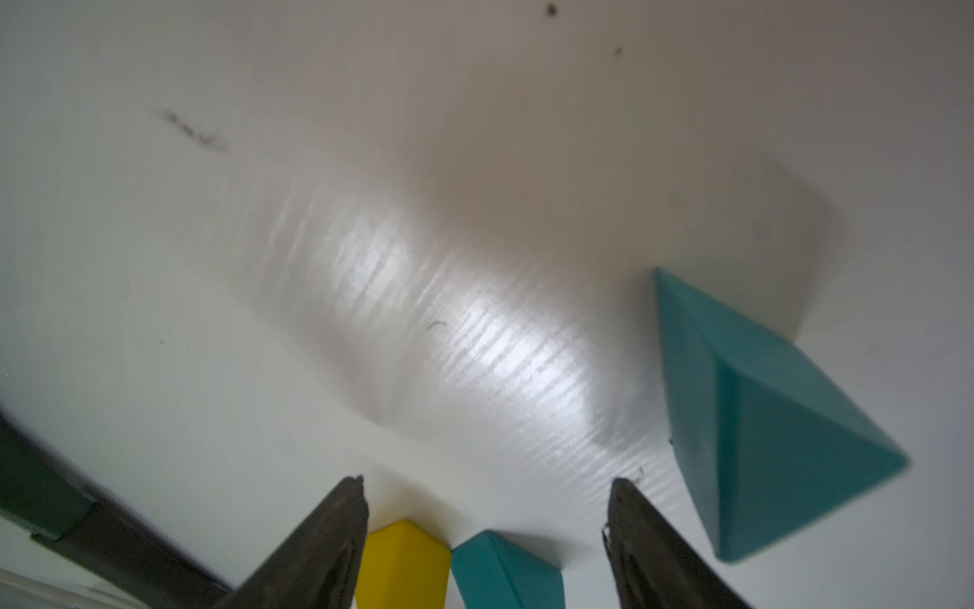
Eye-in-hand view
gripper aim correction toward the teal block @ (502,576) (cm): 1 to the right; 5 down
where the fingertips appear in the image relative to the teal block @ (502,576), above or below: above
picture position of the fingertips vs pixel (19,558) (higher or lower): higher
